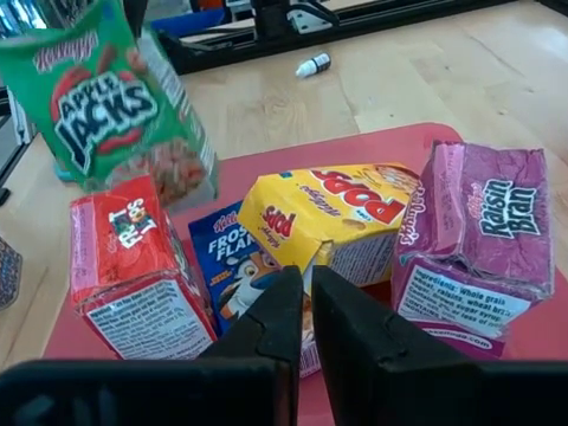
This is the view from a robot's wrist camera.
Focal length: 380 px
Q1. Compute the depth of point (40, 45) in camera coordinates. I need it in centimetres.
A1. about 17.5 cm

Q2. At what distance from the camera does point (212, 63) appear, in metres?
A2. about 0.568 m

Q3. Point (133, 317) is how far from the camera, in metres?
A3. about 0.148 m

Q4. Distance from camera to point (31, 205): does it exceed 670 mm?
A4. no

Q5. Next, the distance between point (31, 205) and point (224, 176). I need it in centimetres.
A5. about 21.7 cm

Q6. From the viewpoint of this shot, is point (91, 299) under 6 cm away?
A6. no

